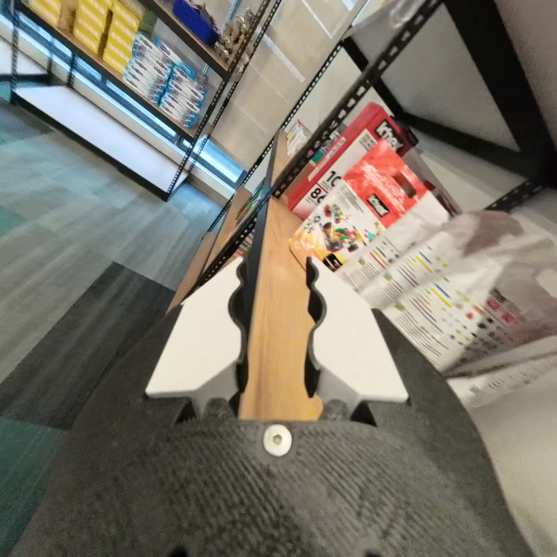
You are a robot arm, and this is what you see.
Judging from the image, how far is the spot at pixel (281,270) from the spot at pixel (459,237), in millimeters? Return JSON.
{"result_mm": 323}

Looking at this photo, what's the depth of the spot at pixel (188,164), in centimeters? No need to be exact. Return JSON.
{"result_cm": 262}

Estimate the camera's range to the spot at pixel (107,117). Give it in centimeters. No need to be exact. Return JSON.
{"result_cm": 226}

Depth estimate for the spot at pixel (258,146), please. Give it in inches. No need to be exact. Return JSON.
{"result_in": 97}

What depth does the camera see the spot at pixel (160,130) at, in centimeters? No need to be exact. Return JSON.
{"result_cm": 251}

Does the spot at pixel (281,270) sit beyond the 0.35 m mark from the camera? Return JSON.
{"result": true}

